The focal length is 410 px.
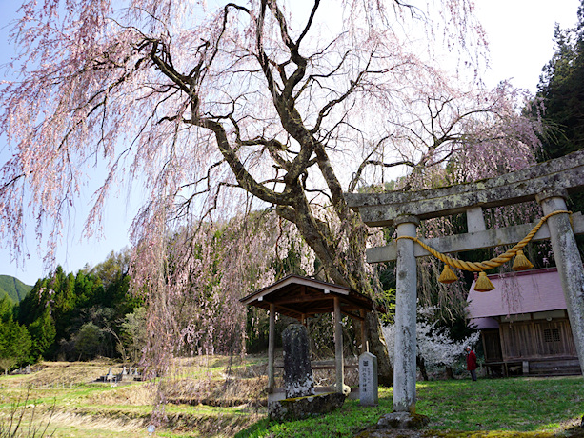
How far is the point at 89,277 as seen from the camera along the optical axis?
42603mm

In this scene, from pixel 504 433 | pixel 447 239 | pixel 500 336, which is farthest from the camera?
pixel 500 336

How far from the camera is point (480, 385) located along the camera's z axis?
11009mm

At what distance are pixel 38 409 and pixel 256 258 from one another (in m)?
11.6

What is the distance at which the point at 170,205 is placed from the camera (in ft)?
22.2

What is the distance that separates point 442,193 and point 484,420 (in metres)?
3.20

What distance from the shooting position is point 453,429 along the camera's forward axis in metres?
4.80

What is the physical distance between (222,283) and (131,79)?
201 inches

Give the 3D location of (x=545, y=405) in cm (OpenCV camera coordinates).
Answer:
(432, 318, 684)

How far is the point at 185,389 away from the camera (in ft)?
47.6

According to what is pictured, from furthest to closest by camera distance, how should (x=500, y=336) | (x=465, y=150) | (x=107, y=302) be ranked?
(x=107, y=302) > (x=500, y=336) > (x=465, y=150)

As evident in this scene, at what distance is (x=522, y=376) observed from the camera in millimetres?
14403

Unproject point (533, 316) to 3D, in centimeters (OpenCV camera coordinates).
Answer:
(918, 370, 1523)

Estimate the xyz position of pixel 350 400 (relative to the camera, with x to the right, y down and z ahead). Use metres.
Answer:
(1.29, 4.02, 9.00)

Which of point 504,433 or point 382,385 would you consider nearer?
point 504,433

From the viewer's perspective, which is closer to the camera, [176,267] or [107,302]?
[176,267]

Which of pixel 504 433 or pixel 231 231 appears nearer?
pixel 504 433

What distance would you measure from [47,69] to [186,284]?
16.3 ft

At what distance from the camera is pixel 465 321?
1689cm

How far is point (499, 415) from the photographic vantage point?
599cm

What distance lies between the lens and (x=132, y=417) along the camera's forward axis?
13.5 meters

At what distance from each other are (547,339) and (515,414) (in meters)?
11.1

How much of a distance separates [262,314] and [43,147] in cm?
1205
